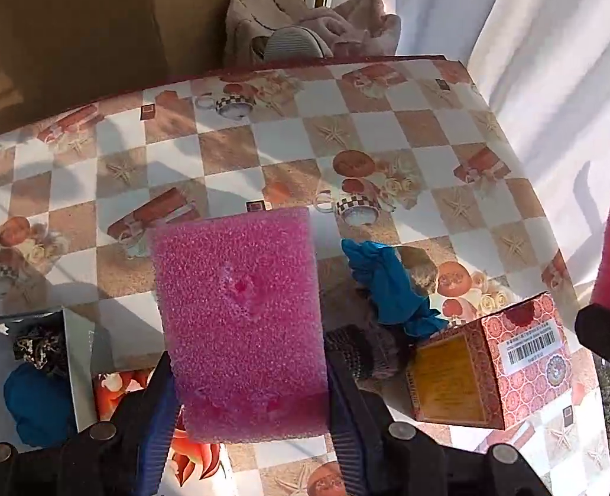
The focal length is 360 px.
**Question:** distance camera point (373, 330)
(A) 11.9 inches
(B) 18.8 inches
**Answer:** (A) 11.9 inches

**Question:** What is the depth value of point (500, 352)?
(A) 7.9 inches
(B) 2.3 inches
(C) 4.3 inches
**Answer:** (A) 7.9 inches

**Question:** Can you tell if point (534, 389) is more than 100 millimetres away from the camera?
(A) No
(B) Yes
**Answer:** (B) Yes

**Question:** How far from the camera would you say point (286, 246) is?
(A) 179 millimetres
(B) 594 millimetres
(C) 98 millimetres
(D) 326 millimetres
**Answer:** (C) 98 millimetres

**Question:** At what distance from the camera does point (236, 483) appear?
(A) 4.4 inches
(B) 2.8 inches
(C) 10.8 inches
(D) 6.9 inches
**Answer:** (C) 10.8 inches

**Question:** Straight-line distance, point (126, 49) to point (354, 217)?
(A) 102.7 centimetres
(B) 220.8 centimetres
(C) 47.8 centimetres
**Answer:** (C) 47.8 centimetres

